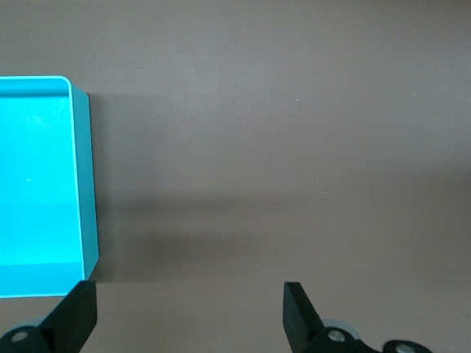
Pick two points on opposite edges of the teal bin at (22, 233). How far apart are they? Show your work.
Physical size: about 32.5 cm
Opposite edges: (20, 77), (23, 296)
Size in pixels = sqrt((23 - 20)^2 + (296 - 77)^2) = 219 px
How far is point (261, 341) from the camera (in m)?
0.612
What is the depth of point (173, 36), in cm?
53.3
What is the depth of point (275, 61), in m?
0.547
